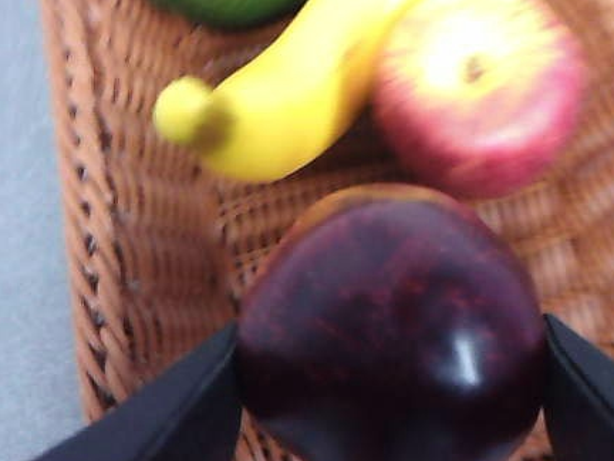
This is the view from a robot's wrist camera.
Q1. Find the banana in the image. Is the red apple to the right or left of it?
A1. Right.

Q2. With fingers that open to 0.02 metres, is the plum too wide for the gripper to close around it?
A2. Yep.

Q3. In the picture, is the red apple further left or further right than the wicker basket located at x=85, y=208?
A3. Right.

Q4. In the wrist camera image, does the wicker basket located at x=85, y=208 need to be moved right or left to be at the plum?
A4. Right.

